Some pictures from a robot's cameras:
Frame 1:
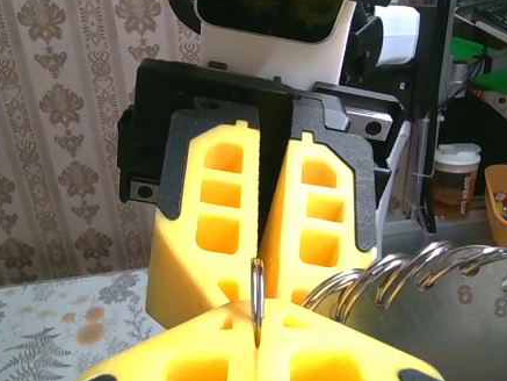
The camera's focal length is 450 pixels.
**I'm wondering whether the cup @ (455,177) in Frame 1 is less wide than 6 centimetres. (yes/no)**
No.

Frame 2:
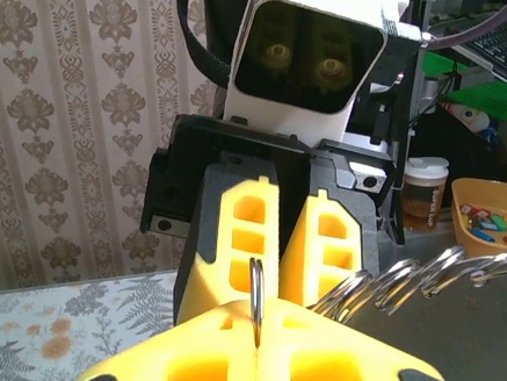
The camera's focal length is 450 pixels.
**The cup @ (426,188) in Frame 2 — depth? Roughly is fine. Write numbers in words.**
Eighty-six centimetres.

